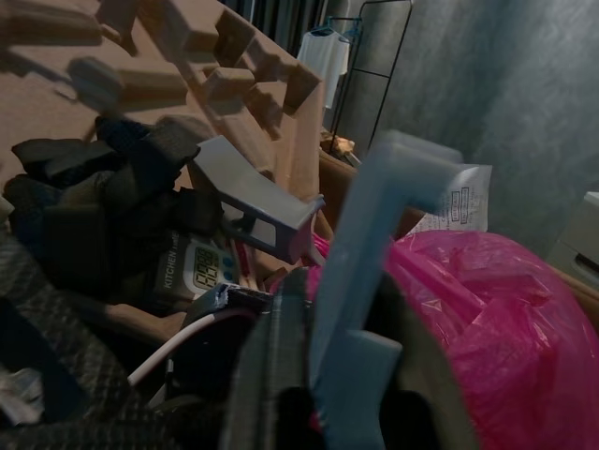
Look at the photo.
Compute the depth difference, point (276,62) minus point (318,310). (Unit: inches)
~12.9in
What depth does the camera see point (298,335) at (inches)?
~2.8in
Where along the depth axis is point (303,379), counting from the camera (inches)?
~2.5in
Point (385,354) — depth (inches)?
~2.5in
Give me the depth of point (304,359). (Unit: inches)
~2.6in
